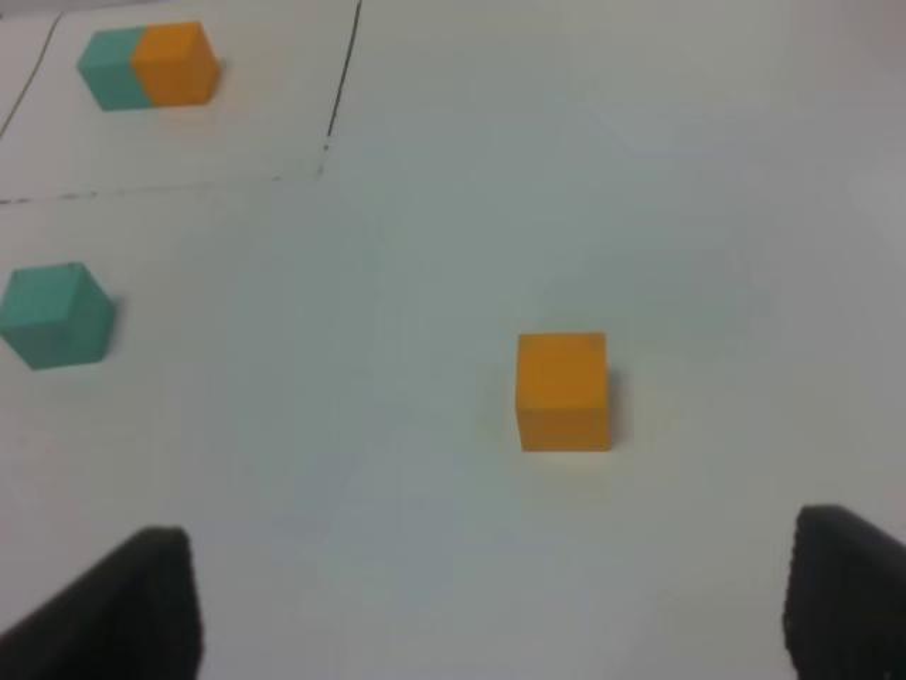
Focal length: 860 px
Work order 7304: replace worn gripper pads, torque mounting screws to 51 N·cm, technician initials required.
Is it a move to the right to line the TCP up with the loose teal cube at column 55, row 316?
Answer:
no
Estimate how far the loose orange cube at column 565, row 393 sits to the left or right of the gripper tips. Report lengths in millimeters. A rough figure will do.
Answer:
right by 53 mm
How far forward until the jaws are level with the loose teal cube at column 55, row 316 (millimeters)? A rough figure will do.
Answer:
323 mm
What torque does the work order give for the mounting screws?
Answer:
51 N·cm
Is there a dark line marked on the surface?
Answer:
Yes, there is.
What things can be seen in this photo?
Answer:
Two orange cubes, two teal cubes, thin dark lines on a pale surface, and two dark gripper fingers at the bottom edge.
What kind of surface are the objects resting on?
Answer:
A smooth, pale grey-white surface
